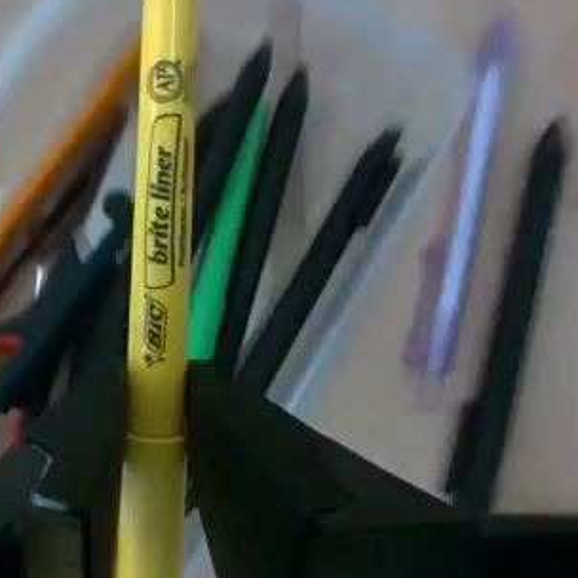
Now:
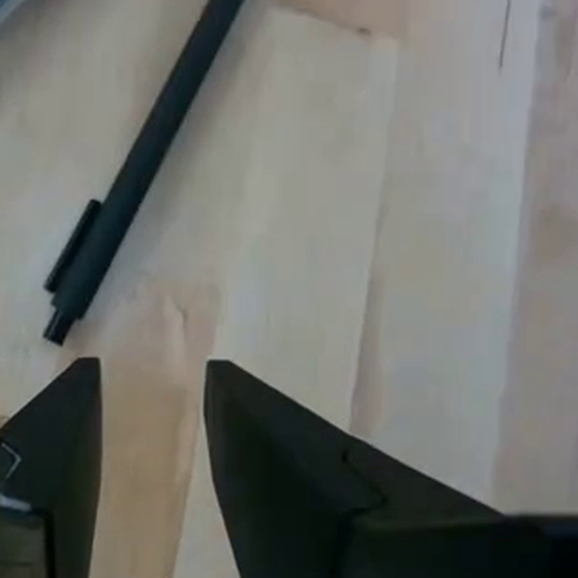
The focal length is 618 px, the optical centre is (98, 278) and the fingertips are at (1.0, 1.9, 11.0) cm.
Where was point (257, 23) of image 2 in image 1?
[564, 222]
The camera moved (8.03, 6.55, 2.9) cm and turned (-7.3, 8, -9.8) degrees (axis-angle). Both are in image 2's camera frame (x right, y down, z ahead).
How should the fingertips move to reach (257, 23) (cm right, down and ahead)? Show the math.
In image 1: (564, 222)
Lens distortion: small
With the camera's turn undone = (564, 222) rotated by (7.3, -8, 9.8) degrees = (454, 218)
Shift in x = 454 − 257 = 197 px
Pixels from centre = 454 − 98 = 356 px
Depth = (focal length × move right − pixels from centre × move ahead) ÷ shift = (618 × 8.03 − 356 × 2.9) ÷ 197 = (4962.54 − 1032.4) ÷ 197 = 3930.14 ÷ 197 = 19.9 cm
Right of the camera = (x − centre x) × depth ÷ focal length = (257 − 98) × 19.9 ÷ 618 = 5.1 cm
Down from the camera = (y − centre y) × depth ÷ focal length = (23 − 278) × 19.9 ÷ 618 = -8.2 cm
Offset = (right, down, depth) − fingertips = (5.1, -8.2, 19.9) − (1.0, 1.9, 11.0) = (4.1, -10.1, 8.9) cm
If I closed now, would that point be between the fingertips? no
